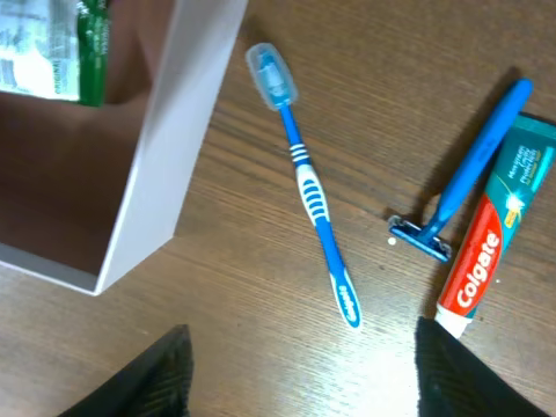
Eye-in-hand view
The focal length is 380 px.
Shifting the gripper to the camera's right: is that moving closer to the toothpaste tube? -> yes
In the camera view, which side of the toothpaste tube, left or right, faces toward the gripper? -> left
